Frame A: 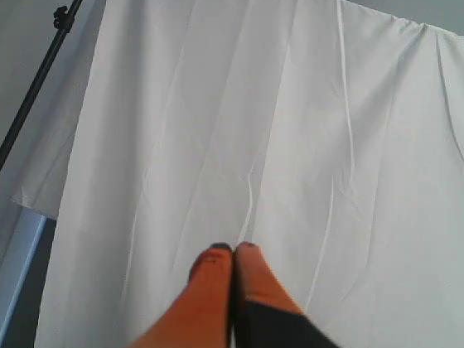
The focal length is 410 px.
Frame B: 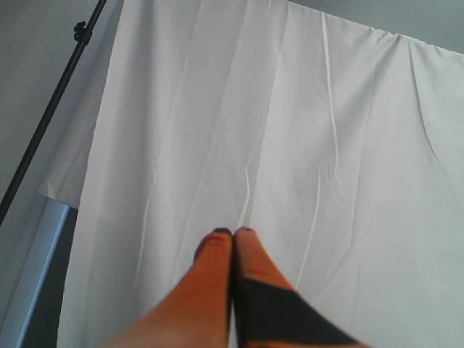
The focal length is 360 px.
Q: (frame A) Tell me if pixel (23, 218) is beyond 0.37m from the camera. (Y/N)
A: Y
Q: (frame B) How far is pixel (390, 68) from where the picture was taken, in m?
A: about 0.868m
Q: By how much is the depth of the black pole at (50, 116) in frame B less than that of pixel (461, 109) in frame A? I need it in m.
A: 0.232m
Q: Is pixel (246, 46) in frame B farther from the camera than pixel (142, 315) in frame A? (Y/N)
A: Y
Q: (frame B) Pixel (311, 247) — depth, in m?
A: about 0.775m
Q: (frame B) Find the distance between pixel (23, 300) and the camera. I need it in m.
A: about 0.777m
